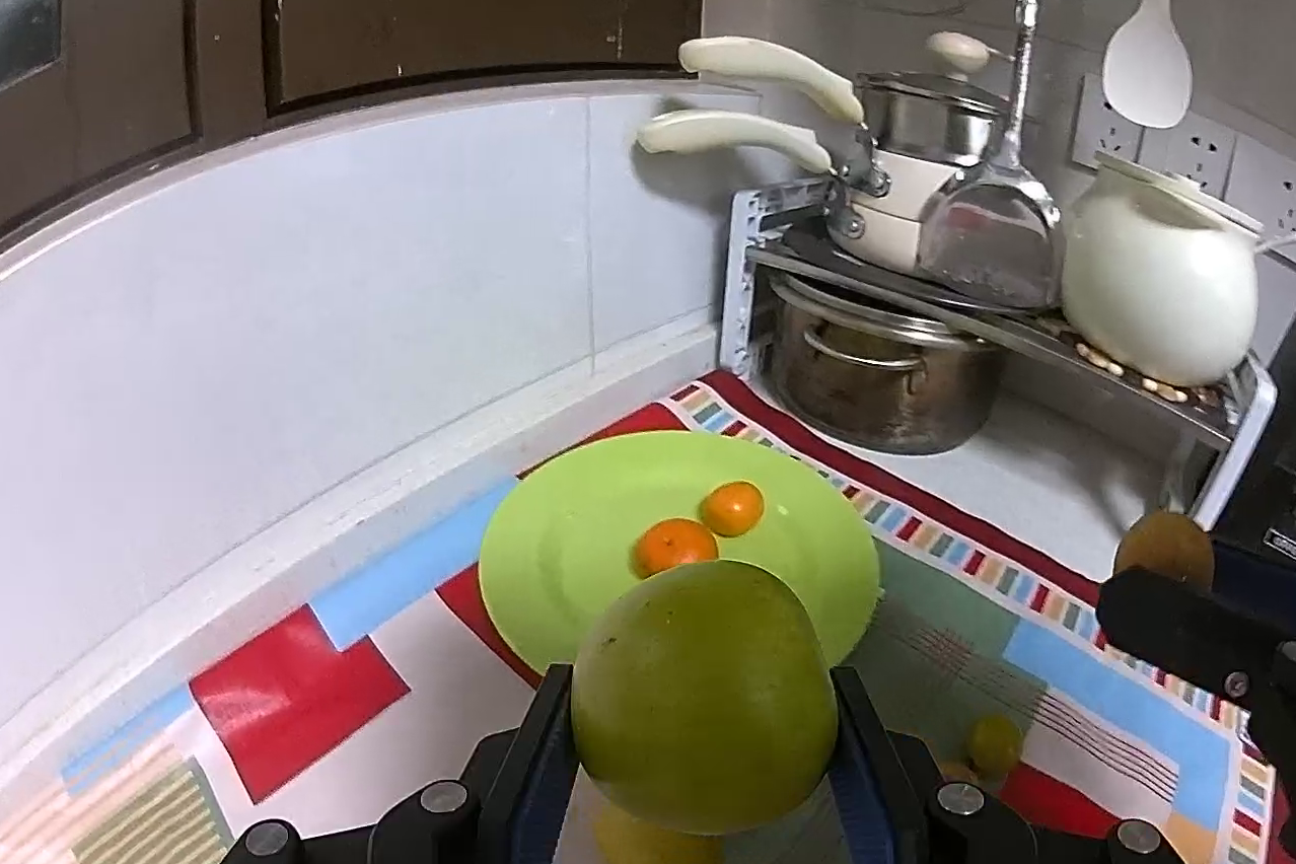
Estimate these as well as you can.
Keeping the patterned cloth at (x=372, y=691) where it is, which way must the green apple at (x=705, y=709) be moved to reach it, right or left?
Answer:
Left
From what you can see on screen, is the green plate at (x=558, y=540) up or down from the green apple?
Answer:
Up
The green apple narrower than 2 cm? Return a boolean.
Answer:
False
Suppose the green apple doesn't move. Would the green plate at (x=558, y=540) have to travel farther from the camera or closer to the camera to reach it?
Answer:
Closer
If the patterned cloth at (x=372, y=691) is the reference, is the green apple farther from the camera or closer?
Answer:
Closer
To bring the patterned cloth at (x=372, y=691) over to the green plate at (x=558, y=540), does the robot need to move it down or up in the image?
Answer:
Up
